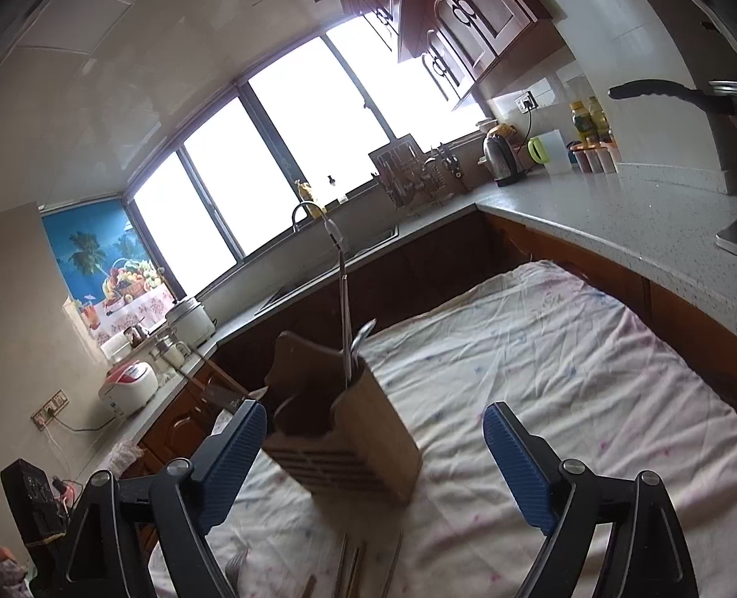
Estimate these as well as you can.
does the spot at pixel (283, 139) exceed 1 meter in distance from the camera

Yep

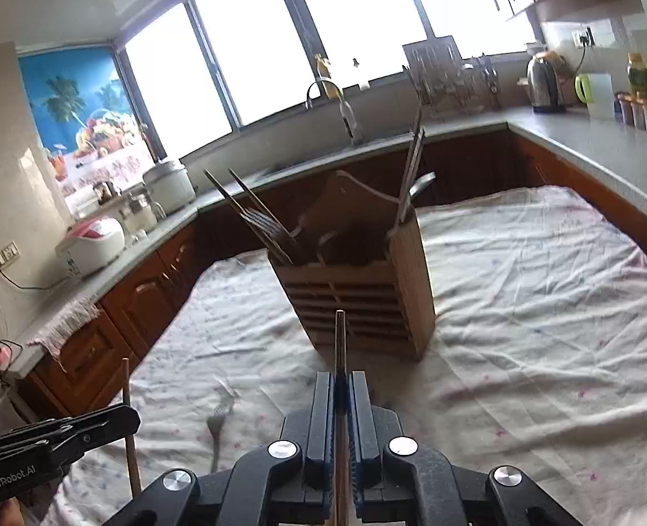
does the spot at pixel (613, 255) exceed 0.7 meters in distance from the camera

Nope

